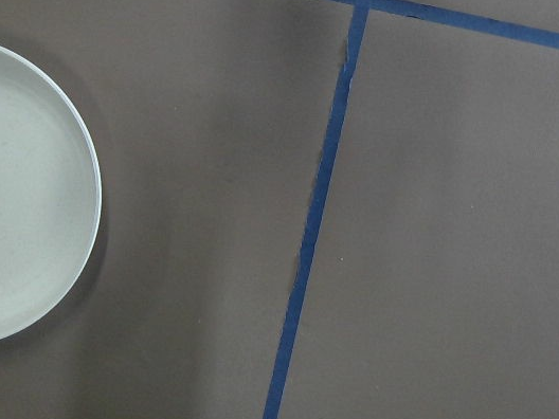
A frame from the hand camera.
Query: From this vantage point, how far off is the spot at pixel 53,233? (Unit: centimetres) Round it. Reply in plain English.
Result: Maybe 34 cm.
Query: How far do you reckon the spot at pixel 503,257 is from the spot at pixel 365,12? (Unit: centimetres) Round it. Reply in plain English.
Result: Just about 19 cm.
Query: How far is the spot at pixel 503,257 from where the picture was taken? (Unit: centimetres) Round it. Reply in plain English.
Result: Looks like 34 cm.
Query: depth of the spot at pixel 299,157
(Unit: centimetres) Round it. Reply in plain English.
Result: Around 34 cm.
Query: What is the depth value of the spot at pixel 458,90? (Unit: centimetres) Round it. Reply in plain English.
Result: The camera is 33 cm from the spot at pixel 458,90.
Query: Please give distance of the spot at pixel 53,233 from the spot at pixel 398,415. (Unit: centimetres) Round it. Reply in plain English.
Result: My estimate is 27 cm.
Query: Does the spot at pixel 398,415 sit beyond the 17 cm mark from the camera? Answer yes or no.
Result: Yes.
